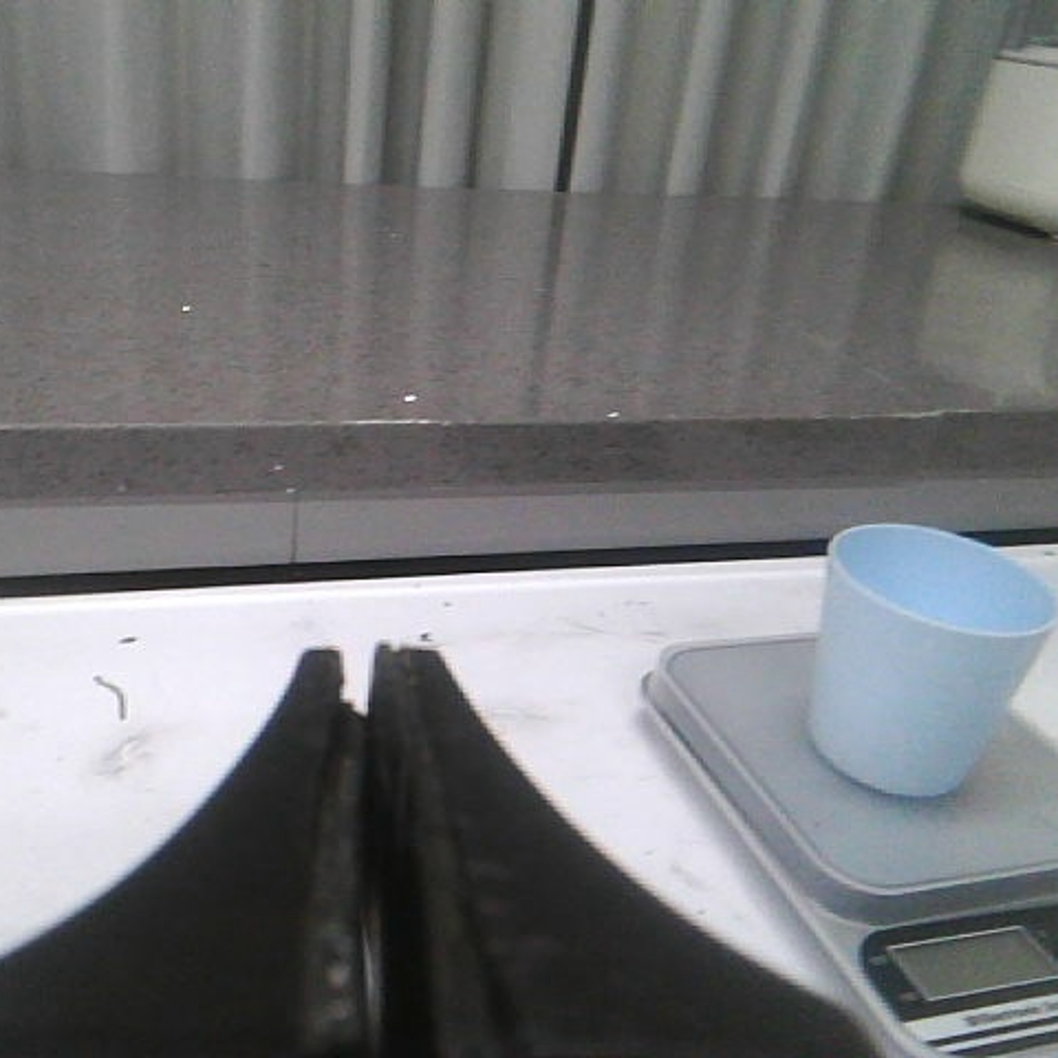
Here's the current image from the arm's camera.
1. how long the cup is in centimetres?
close to 9.9 cm
